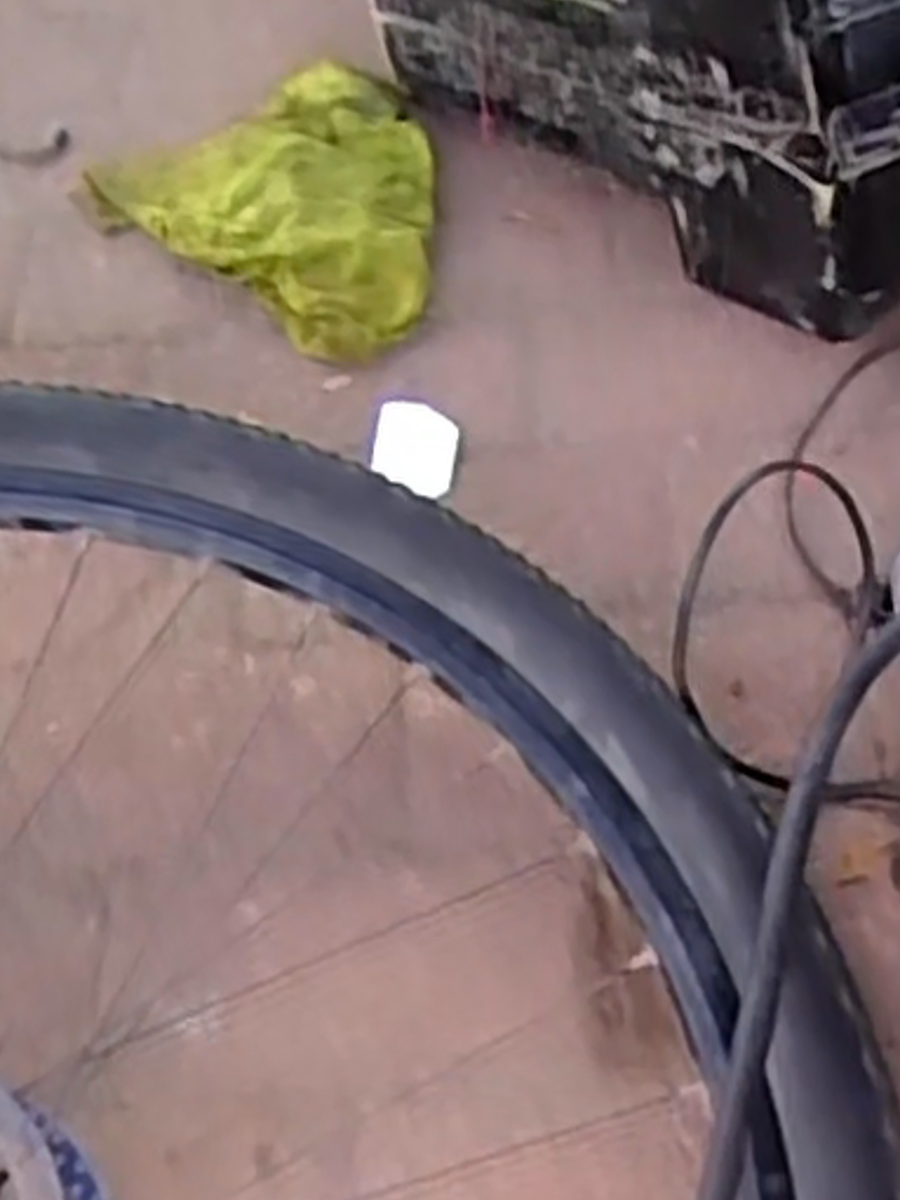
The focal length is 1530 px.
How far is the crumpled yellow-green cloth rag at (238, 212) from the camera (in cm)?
83.9
